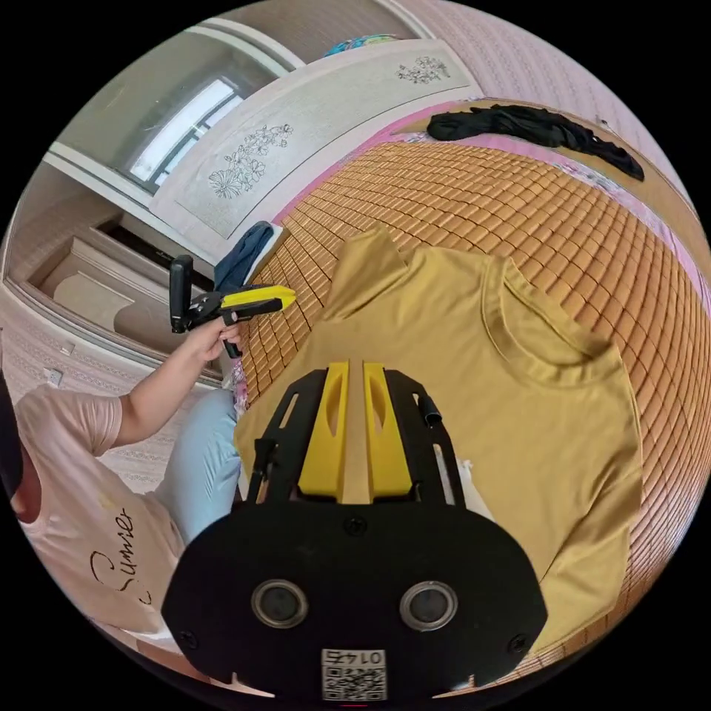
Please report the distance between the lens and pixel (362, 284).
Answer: Its depth is about 0.299 m.
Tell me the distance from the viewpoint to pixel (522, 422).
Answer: Close to 0.150 m.
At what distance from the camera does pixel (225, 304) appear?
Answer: The camera is 0.253 m from pixel (225, 304).
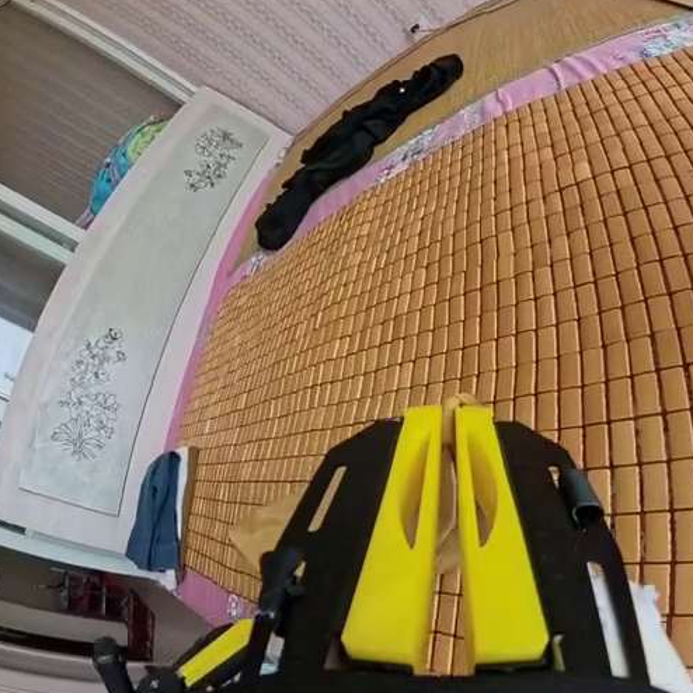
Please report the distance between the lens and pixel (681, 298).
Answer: Its depth is about 0.247 m.
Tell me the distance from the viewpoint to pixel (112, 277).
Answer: Close to 1.168 m.
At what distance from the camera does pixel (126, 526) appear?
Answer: The camera is 0.980 m from pixel (126, 526).
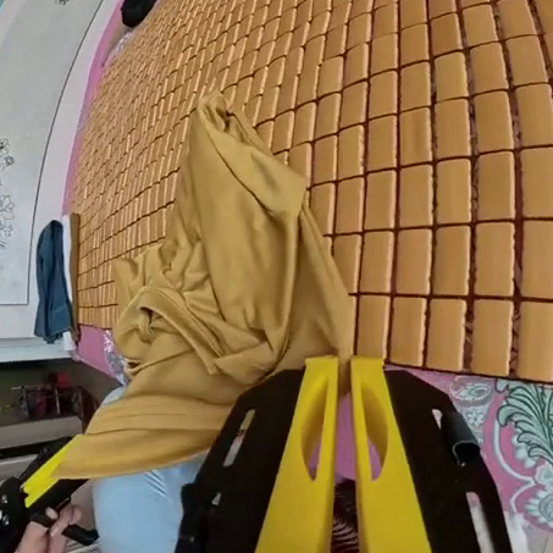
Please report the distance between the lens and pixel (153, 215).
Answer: Its depth is about 0.421 m.
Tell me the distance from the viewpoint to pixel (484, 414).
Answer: Close to 0.133 m.
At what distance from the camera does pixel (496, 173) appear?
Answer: The camera is 0.143 m from pixel (496, 173).
